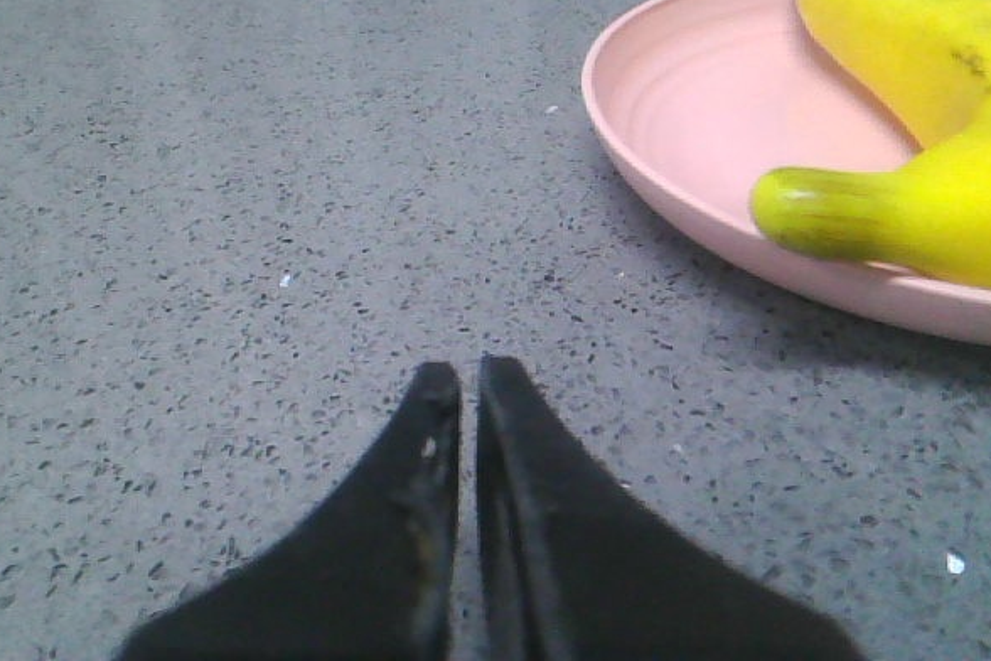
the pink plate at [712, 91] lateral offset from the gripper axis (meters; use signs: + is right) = +0.09
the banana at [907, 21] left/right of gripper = right
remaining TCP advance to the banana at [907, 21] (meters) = 0.14
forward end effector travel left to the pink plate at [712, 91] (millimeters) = 188
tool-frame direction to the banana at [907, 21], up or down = up
